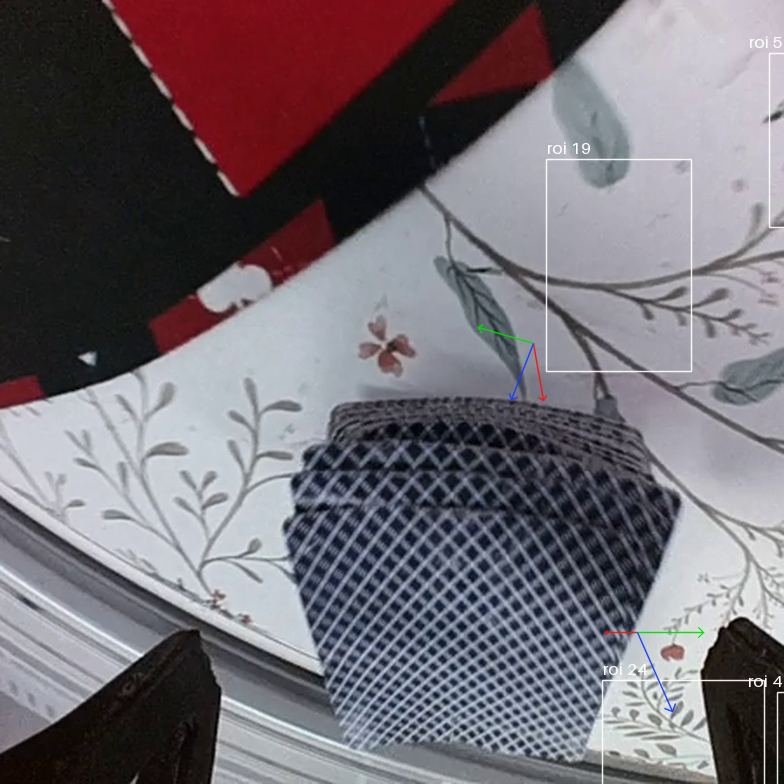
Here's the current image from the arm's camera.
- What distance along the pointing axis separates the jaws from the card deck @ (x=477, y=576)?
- 0.011 metres
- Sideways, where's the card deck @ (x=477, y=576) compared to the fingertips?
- 0.003 metres to the right
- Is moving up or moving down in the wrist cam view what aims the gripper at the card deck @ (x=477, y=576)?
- up
